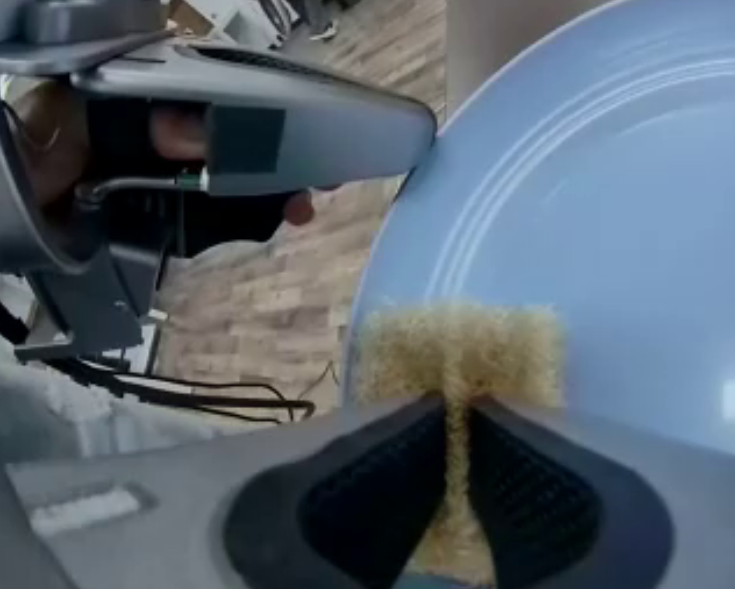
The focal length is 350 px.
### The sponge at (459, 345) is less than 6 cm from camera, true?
no

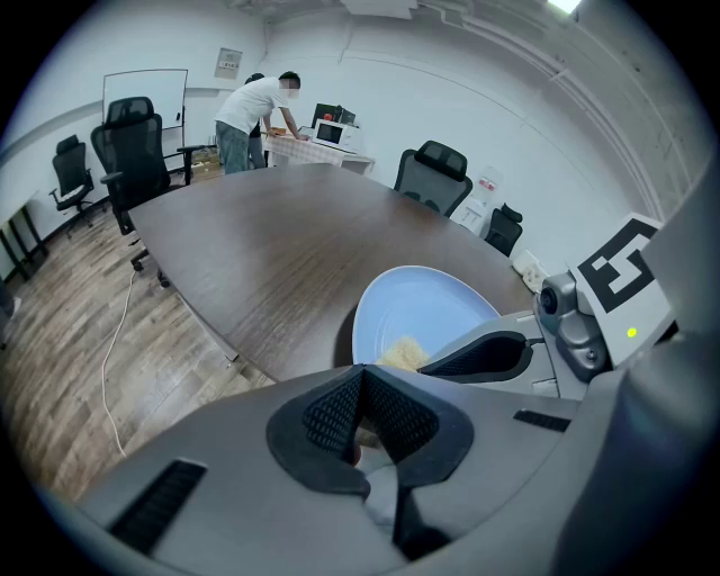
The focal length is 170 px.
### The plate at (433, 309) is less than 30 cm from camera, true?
yes

